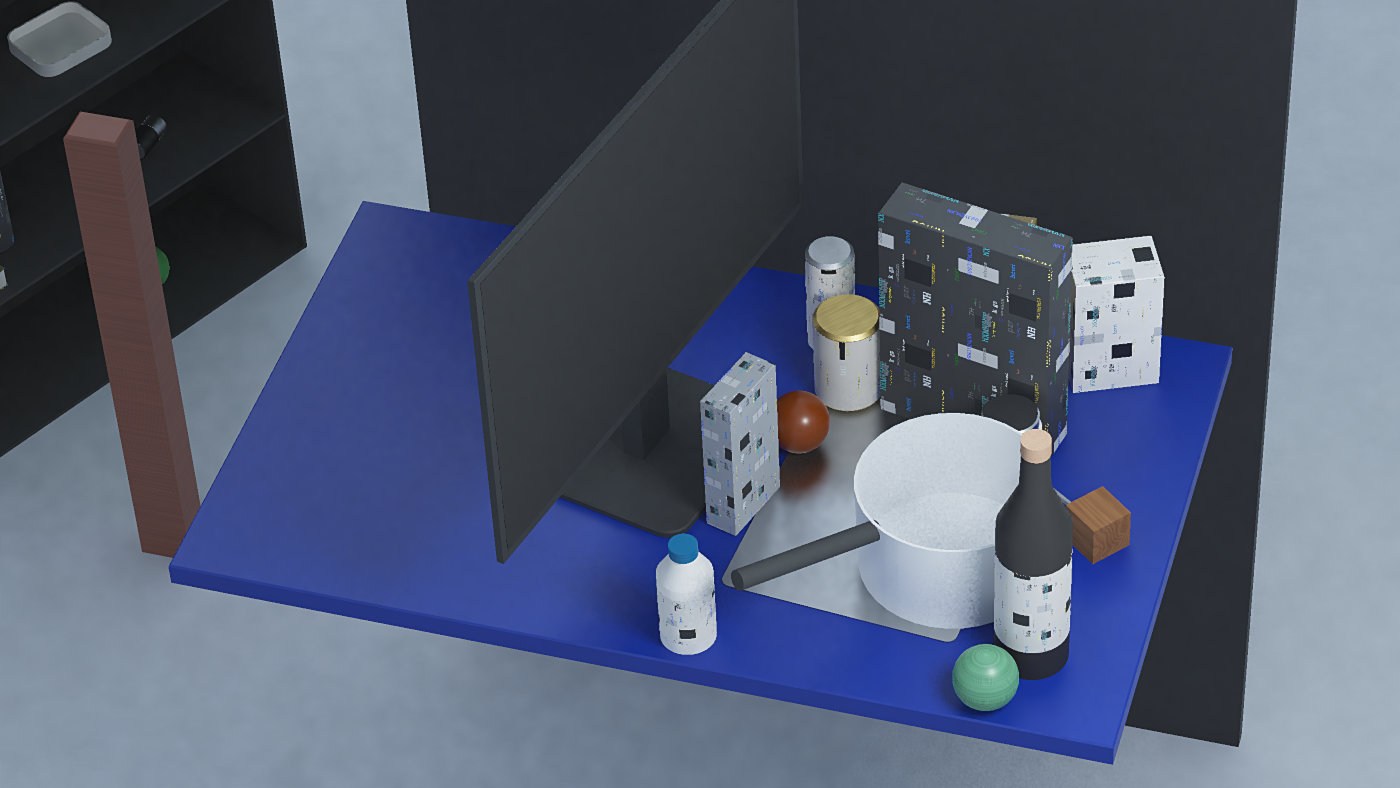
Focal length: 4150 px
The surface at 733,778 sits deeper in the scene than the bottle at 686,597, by 1.11 metres.
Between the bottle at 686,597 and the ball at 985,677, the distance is 0.31 metres.
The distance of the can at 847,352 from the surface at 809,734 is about 1.04 metres.
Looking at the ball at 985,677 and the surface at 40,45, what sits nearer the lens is the ball at 985,677.
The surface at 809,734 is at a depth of 5.31 metres.
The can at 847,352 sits 4.39 metres from the camera.
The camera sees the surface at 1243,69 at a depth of 4.51 metres.
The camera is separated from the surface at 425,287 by 4.63 metres.
